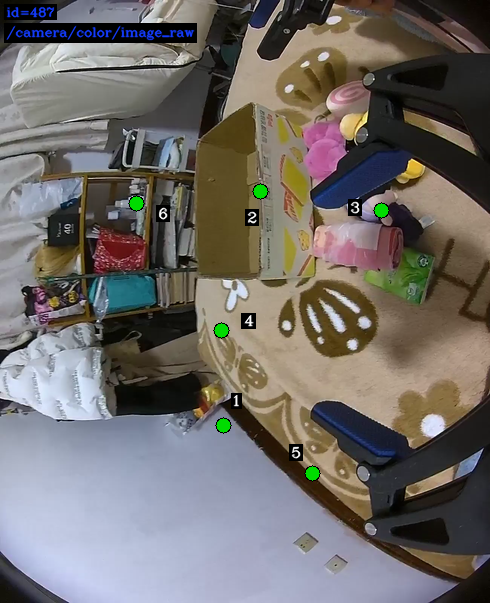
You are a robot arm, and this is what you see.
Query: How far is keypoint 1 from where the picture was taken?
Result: 118.9 centimetres
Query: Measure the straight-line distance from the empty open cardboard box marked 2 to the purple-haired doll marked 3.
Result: 13.2 centimetres
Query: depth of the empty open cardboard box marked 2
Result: 23.4 centimetres
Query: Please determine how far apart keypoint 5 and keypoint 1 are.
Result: 91.9 centimetres
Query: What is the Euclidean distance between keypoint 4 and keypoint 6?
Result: 84.8 centimetres
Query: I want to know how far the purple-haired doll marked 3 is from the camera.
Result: 19.7 centimetres
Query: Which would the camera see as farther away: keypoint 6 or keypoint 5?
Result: Keypoint 6
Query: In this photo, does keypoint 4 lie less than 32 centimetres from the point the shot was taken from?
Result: No
